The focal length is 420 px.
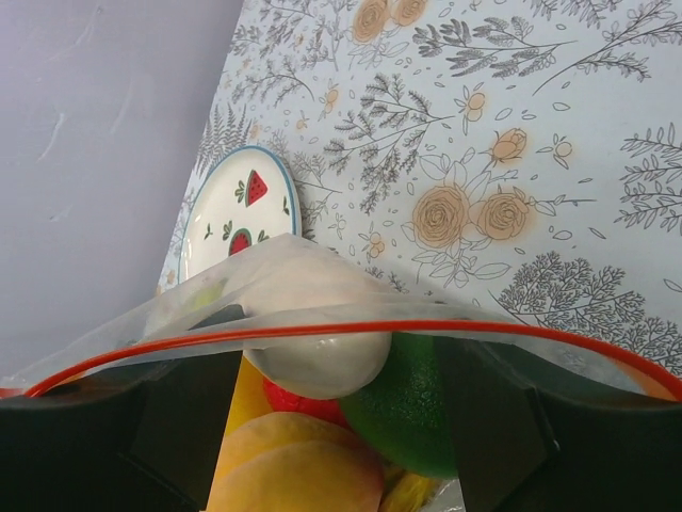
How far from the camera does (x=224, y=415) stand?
0.411 feet

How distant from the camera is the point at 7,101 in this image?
0.430 metres

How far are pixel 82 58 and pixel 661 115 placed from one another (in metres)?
0.527

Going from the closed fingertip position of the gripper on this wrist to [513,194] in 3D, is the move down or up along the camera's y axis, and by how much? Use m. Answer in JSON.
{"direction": "up", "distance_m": 0.055}

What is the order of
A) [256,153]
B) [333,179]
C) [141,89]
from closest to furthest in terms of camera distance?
[333,179]
[256,153]
[141,89]

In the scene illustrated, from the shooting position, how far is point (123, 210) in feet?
1.762

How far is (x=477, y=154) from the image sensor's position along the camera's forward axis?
0.243m

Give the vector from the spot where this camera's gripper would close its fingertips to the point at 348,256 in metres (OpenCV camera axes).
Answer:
(0.007, -0.022, 0.158)

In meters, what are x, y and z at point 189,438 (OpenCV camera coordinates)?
(-0.036, 0.042, 0.097)

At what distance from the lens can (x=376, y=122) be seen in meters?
0.306

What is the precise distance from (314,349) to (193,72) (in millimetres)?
503

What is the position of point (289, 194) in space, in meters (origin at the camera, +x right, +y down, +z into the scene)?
(-0.041, -0.052, 0.332)

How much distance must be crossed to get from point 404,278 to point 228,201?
0.238 meters

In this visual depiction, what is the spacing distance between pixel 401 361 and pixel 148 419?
105 millimetres

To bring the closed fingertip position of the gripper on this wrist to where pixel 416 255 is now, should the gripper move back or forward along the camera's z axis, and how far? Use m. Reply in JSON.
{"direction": "forward", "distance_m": 0.116}

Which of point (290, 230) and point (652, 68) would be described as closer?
point (652, 68)

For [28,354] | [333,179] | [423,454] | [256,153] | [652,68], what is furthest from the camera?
[28,354]

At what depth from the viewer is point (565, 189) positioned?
20.6 cm

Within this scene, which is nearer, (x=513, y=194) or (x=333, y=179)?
(x=513, y=194)

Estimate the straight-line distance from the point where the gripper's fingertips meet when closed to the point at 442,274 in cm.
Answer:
11.8

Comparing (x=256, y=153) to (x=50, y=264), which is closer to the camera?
(x=256, y=153)

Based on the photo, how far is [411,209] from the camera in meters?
0.272

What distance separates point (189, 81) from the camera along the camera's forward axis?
0.525 meters

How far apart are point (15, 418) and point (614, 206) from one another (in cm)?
22.0

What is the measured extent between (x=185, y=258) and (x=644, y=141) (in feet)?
1.386

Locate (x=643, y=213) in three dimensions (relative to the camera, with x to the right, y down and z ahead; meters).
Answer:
(0.132, -0.021, 0.181)

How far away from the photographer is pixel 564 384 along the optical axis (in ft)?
0.259
